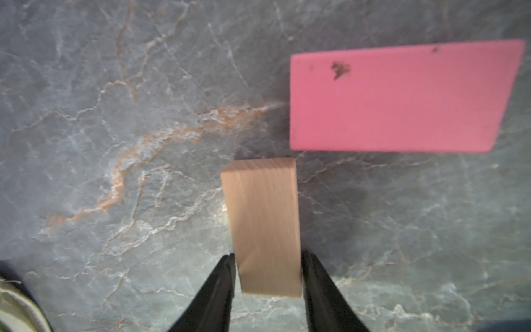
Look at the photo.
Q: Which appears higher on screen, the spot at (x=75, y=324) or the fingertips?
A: The fingertips
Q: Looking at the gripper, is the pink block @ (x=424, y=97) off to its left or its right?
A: Right
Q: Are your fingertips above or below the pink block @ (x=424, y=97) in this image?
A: Below
